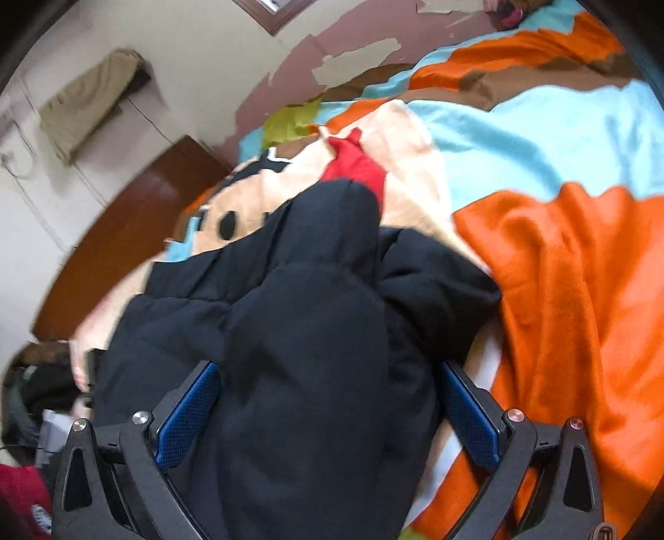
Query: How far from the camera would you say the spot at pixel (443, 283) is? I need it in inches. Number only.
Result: 3.6
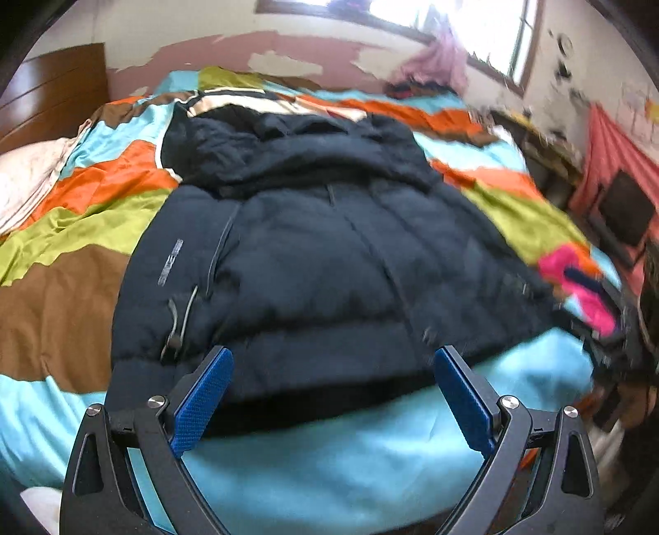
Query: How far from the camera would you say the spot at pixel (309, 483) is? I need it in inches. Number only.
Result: 4.1
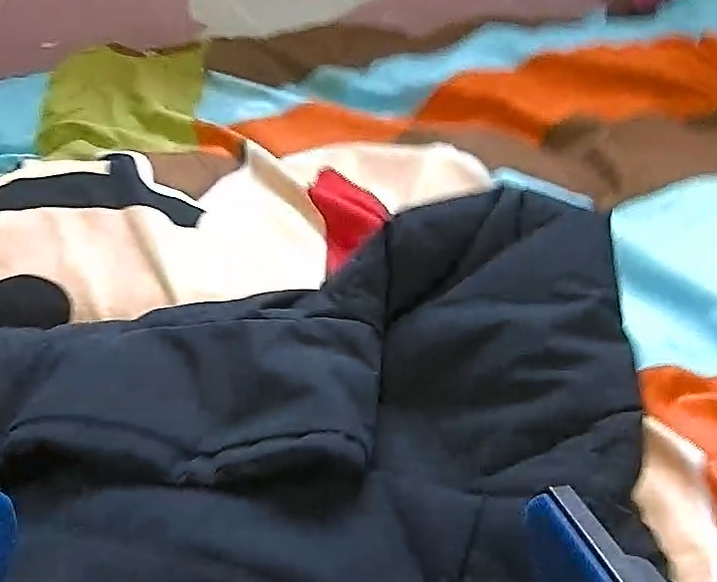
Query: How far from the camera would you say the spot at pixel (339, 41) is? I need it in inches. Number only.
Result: 34.9
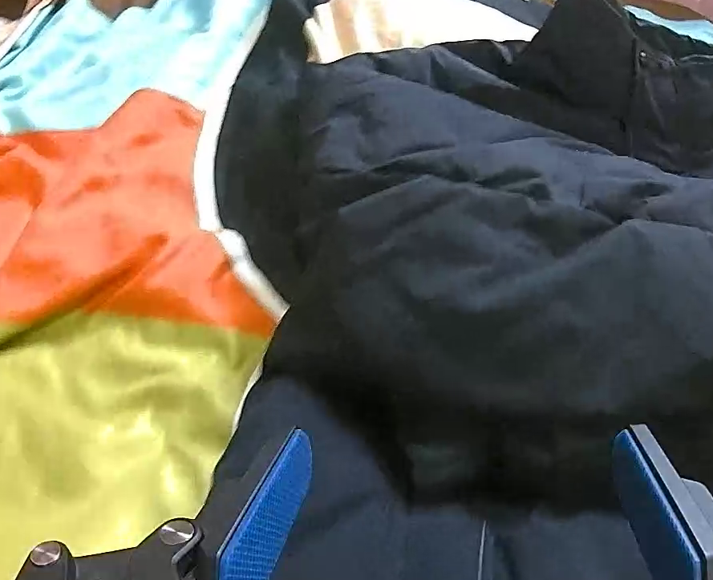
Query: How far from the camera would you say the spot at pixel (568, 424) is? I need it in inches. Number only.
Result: 6.3
